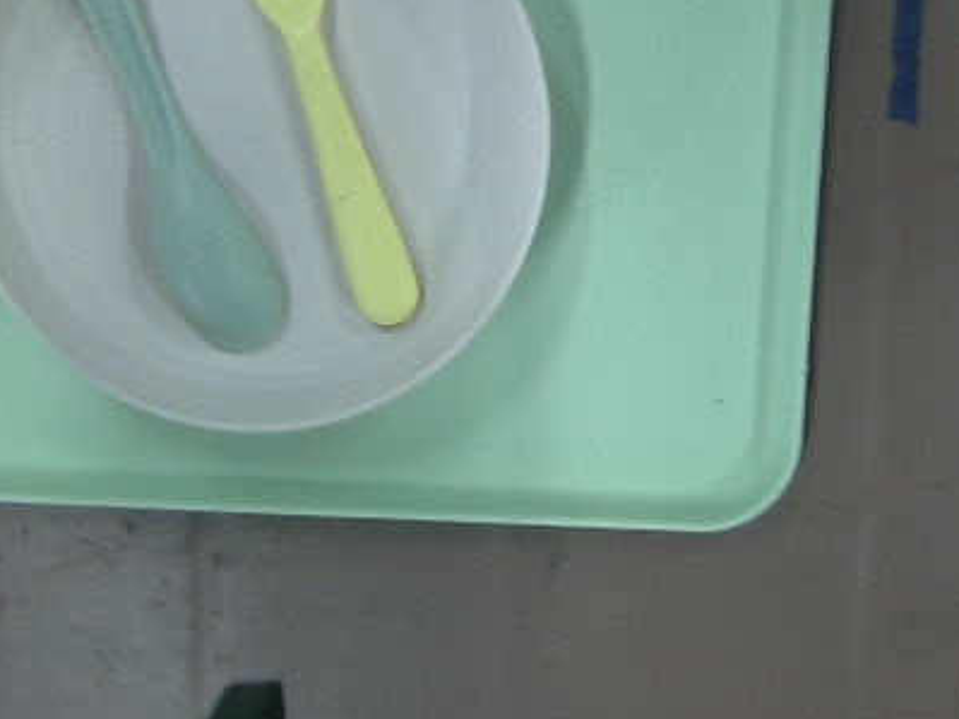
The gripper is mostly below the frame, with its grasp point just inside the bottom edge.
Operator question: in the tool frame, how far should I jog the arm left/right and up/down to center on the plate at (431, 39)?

left by 5.0 centimetres / up by 12.6 centimetres

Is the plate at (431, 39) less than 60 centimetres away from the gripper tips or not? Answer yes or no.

yes

